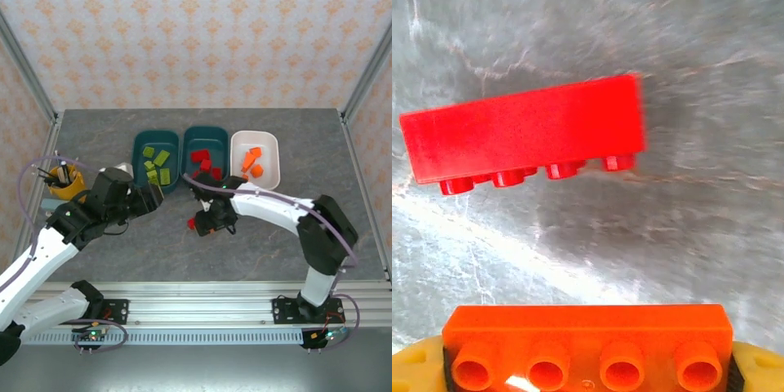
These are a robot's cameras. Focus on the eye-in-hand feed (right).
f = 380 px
[request] Before I go further, how long is the red lego located at (525, 134)? Give it in centimetres. Format: JSON
[reply] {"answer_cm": 6.4}
[request] How far are the orange lego located at (587, 374) and the red lego located at (525, 134) from each other? Give it in centimetres. Format: JSON
[reply] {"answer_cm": 6.0}
[request] What's the depth to the red lego located at (525, 134)? Give it in centimetres. Format: JSON
[reply] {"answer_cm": 9.8}
